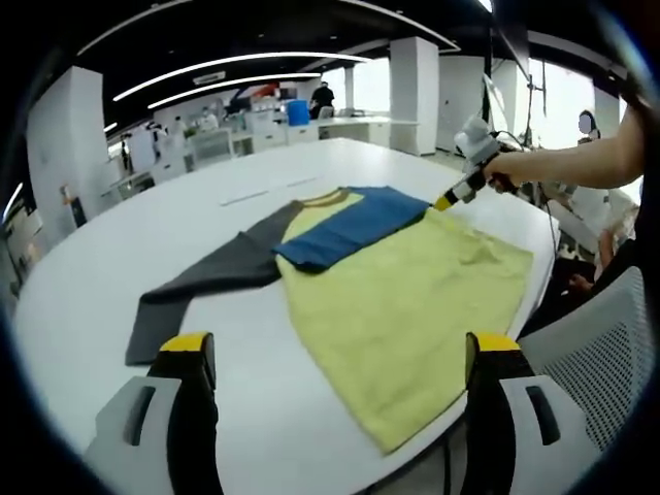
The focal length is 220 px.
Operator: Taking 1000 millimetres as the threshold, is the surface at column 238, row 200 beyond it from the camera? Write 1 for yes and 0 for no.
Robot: 0
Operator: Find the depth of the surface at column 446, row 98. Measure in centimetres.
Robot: 381.7
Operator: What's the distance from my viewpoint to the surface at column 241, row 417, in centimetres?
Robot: 13.0
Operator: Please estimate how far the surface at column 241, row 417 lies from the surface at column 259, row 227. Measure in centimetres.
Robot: 31.0
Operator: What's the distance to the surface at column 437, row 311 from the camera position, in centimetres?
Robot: 22.0
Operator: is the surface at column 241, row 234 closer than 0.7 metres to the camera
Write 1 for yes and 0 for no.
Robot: 1
